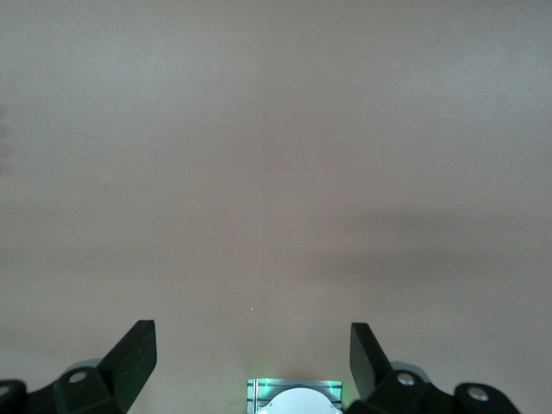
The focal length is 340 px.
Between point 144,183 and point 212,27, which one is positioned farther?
point 144,183

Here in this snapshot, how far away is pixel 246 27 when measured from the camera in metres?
0.52

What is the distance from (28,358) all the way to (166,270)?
0.35 m

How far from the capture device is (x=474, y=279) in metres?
0.63

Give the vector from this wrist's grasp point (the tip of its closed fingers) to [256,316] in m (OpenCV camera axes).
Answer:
(-0.031, 0.148, 0.480)

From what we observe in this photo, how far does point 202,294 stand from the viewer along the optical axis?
632 millimetres

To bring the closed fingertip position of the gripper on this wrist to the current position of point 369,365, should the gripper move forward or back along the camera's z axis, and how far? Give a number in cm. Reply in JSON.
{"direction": "back", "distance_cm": 4.7}

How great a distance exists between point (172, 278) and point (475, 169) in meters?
0.58

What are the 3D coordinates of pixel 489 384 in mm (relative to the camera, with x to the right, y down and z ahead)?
(437, 364, 684)

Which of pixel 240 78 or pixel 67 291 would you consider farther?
pixel 67 291

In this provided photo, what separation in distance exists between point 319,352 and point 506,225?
42.5cm

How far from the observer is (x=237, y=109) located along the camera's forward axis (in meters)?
0.55

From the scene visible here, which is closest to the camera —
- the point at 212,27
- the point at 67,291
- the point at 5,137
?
the point at 212,27

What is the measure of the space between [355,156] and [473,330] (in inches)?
16.72

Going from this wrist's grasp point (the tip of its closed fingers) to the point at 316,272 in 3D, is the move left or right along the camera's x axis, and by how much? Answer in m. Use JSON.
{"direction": "right", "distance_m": 0.081}

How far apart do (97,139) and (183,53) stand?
205 millimetres

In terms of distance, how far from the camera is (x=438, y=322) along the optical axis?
2.128 feet

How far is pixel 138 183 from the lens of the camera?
0.58 m

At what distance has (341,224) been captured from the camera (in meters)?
0.60

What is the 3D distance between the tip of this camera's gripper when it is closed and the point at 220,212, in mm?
441

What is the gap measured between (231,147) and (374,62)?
26.9 centimetres

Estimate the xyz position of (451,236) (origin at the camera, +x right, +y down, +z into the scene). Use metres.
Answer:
(0.316, 0.052, 0.606)

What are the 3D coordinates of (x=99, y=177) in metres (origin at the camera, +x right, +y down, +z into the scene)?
(-0.310, -0.054, 0.576)

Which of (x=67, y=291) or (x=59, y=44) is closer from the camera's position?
(x=59, y=44)

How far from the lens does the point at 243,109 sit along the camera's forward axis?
0.55m

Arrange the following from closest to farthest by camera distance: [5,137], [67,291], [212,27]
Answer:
[212,27], [5,137], [67,291]

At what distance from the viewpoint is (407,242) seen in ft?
2.00
